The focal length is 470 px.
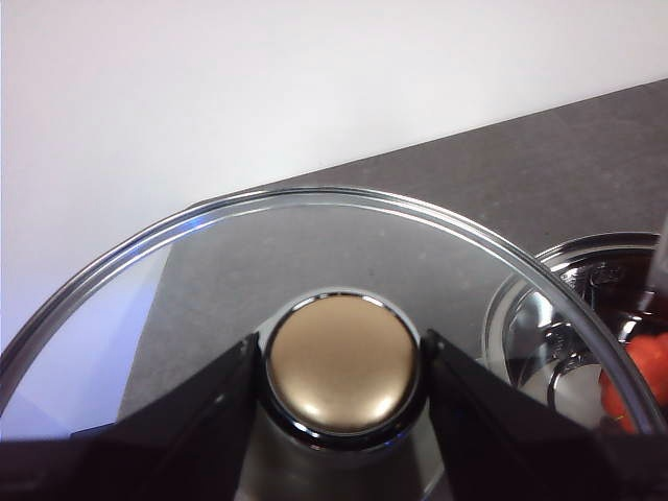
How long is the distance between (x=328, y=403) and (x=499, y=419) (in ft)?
0.127

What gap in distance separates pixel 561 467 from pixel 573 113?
34.81 inches

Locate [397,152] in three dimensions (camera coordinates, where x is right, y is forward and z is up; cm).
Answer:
(10.2, 87.7, 18.2)

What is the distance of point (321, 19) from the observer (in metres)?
0.689

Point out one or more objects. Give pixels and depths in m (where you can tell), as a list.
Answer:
- glass lid (314,240)
- pot (564,303): 0.183 m

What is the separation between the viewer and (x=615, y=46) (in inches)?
30.11

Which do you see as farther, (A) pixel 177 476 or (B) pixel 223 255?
(B) pixel 223 255

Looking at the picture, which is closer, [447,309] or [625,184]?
[447,309]

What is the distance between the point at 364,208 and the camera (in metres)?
0.222

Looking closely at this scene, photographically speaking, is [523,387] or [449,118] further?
[449,118]

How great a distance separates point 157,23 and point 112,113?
15.4 cm

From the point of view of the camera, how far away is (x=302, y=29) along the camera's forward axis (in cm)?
69.4

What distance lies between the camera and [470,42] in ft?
2.421

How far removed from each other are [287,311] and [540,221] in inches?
23.85

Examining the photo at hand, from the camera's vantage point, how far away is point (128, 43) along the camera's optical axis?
65.9cm

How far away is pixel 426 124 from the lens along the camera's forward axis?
82.3cm

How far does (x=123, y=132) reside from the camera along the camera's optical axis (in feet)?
2.408

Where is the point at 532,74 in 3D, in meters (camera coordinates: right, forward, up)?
(0.314, 0.783, 0.291)
